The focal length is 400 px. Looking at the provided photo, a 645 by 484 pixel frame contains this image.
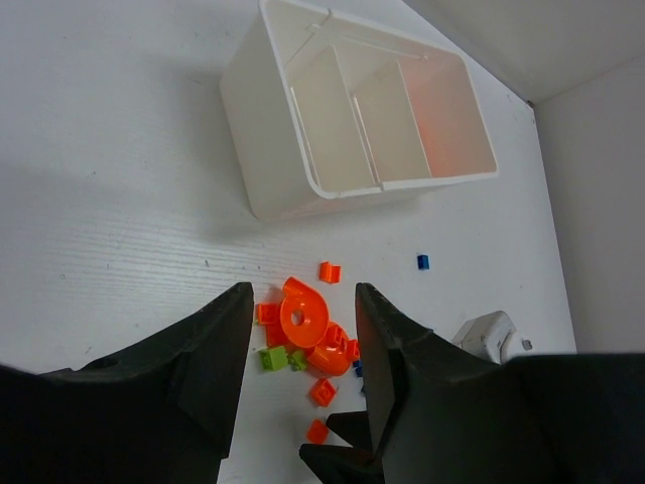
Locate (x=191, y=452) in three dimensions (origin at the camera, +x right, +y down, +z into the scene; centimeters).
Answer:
(-2.7, 4.1, 7.9)

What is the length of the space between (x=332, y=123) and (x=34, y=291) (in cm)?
24.7

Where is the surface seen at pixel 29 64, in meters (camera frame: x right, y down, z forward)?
(-0.183, -0.114, 0.243)

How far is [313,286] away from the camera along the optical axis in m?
0.346

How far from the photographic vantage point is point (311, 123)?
14.24 inches

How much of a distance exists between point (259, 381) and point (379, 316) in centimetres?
21.5

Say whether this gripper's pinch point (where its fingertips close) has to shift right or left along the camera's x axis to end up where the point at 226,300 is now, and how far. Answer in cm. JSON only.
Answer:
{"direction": "left", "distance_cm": 2.4}

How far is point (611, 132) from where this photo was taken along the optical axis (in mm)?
727

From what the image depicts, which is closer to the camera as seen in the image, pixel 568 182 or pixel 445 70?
pixel 445 70

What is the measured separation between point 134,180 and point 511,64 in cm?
71.5

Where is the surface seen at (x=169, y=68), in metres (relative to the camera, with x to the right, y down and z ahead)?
(-0.120, -0.139, 0.303)

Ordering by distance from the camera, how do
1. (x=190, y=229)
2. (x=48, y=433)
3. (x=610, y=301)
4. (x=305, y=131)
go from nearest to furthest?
(x=48, y=433) → (x=190, y=229) → (x=305, y=131) → (x=610, y=301)

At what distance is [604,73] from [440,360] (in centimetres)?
91.7

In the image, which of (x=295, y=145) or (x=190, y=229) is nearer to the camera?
(x=295, y=145)

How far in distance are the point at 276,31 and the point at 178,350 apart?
276 millimetres

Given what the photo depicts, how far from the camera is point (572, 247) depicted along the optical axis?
2.443 feet

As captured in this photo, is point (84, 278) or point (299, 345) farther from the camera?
point (299, 345)

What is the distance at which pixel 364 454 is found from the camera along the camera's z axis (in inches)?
10.07

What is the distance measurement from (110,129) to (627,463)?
305 mm

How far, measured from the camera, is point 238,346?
121 millimetres

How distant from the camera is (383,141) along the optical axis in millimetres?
409

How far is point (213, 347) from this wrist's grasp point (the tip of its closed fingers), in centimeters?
6.0

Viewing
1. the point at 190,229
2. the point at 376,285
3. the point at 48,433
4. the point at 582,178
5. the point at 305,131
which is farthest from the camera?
the point at 582,178

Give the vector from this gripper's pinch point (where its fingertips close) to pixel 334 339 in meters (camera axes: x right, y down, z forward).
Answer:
(0.013, 0.057, 0.167)

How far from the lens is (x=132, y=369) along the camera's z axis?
0.227ft

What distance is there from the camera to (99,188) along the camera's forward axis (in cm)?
25.3

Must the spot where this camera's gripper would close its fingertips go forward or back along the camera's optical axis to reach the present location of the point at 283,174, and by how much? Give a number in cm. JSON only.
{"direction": "forward", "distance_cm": 11.7}
